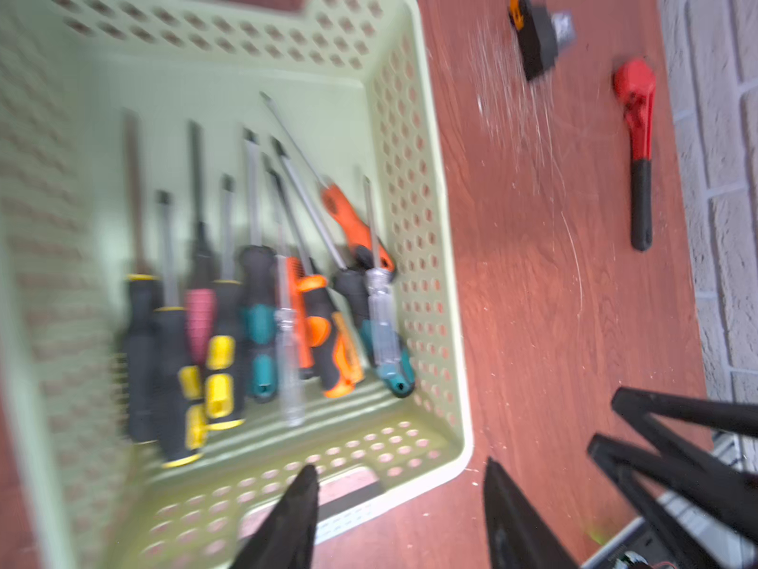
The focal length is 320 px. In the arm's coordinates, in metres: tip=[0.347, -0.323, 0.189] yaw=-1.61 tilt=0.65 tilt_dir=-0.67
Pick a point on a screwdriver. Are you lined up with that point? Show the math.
Screwdriver: at (178, 413)
Going straight down, the gripper lands at: (326, 377)
Gap right in the picture ≈ -0.082 m
Gap up in the picture ≈ -0.011 m
Picture right, in the arm's axes = (cos(yaw), sin(yaw)) = (cos(-1.61), sin(-1.61)) = (-0.039, -0.999)
Picture up, in the arm's axes = (-sin(yaw), cos(yaw)) = (0.999, -0.039)
Move = gap right * picture right + gap up * picture up = -0.082 * (-0.039, -0.999) + (-0.011) * (0.999, -0.039) = (-0.008, 0.082) m
Target = tip + move = (0.347, -0.323) + (-0.008, 0.082) = (0.339, -0.241) m
Length of the move = sqrt((-0.008)^2 + 0.082^2) = 0.082 m
Lined up (within 0.02 m)? 0.082 >= 0.02, so no
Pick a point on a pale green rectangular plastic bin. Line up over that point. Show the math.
Pale green rectangular plastic bin: at (58, 64)
Going straight down, the gripper lands at: (326, 377)
Gap right in the picture ≈ -0.150 m
Gap up in the picture ≈ 0.177 m
Picture right, in the arm's axes = (cos(yaw), sin(yaw)) = (cos(-1.61), sin(-1.61)) = (-0.039, -0.999)
Picture up, in the arm's axes = (-sin(yaw), cos(yaw)) = (0.999, -0.039)
Move = gap right * picture right + gap up * picture up = -0.150 * (-0.039, -0.999) + 0.177 * (0.999, -0.039) = (0.183, 0.143) m
Target = tip + move = (0.347, -0.323) + (0.183, 0.143) = (0.530, -0.180) m
Length of the move = sqrt(0.183^2 + 0.143^2) = 0.232 m
Lined up before the move (within 0.02 m)? 0.232 >= 0.02, so no
